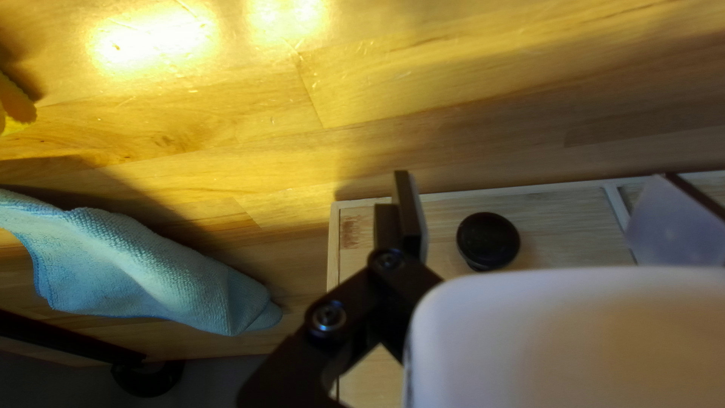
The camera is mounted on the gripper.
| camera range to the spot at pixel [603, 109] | 191mm |
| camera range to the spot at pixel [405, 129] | 200mm |
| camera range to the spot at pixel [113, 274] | 295mm |
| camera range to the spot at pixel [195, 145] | 208mm |
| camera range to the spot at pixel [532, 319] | 68mm |
